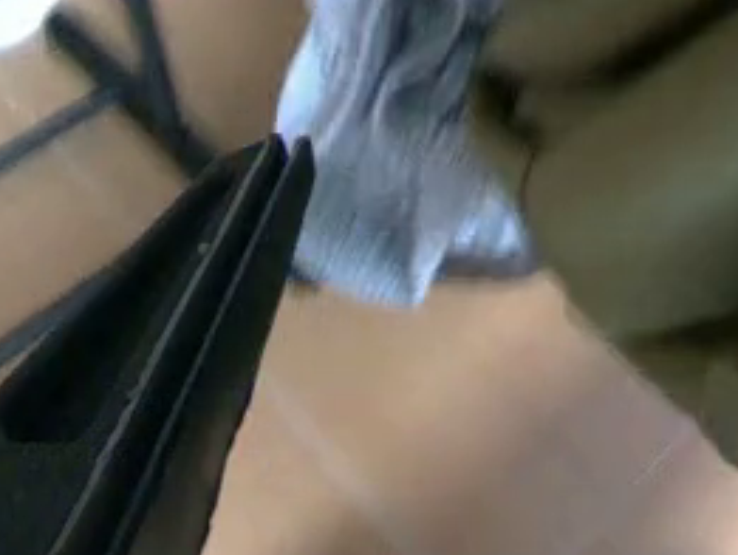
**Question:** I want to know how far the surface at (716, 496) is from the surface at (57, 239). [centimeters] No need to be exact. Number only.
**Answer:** 63

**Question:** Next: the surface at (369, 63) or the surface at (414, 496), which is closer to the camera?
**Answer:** surface at (369, 63)

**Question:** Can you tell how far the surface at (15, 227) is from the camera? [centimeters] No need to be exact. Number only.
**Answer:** 90

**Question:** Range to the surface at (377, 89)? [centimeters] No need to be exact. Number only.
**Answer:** 42

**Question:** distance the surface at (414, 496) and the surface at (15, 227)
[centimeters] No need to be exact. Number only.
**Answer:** 43

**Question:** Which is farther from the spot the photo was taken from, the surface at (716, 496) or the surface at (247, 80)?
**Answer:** surface at (247, 80)

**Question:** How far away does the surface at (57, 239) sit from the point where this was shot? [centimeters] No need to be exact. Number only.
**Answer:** 90

